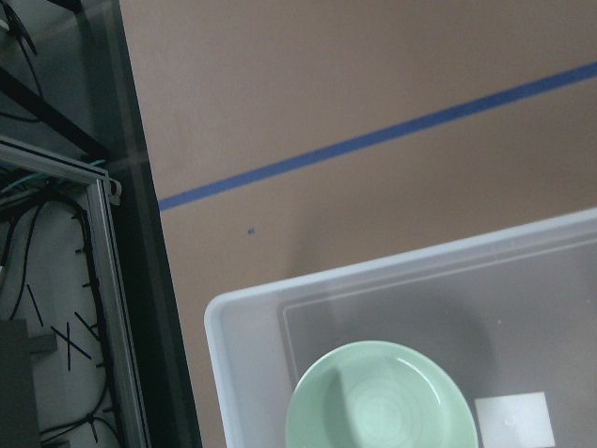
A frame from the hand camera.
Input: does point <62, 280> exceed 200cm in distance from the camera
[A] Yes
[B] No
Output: [B]
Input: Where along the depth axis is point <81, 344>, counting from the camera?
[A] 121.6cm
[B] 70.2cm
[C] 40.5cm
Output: [A]
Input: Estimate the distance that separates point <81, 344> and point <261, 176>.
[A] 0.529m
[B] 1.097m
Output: [B]
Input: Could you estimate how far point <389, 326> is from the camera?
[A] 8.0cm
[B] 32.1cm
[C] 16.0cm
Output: [B]
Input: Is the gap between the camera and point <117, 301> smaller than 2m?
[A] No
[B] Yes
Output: [B]
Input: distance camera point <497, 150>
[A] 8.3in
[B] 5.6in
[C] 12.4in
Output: [C]
